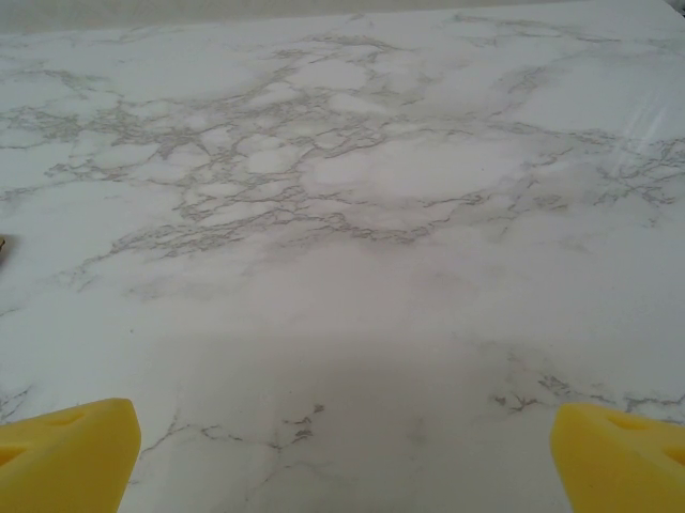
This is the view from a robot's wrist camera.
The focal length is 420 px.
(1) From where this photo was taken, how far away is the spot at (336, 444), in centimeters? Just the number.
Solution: 15
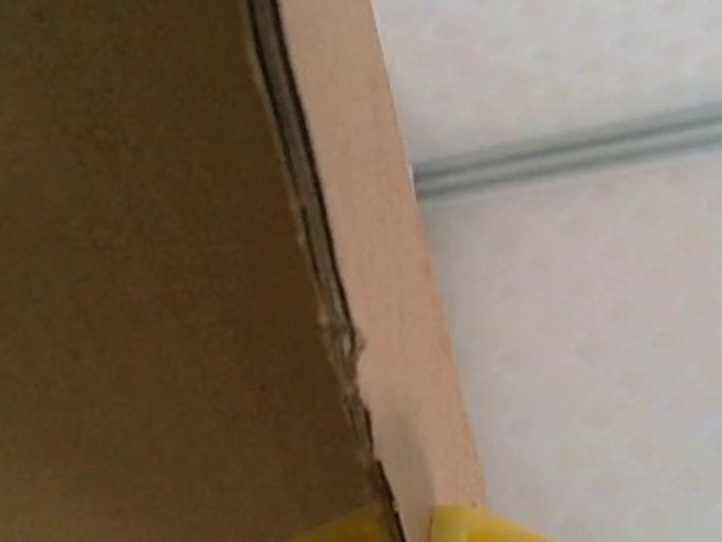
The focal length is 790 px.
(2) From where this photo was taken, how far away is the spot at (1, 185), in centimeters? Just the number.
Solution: 10
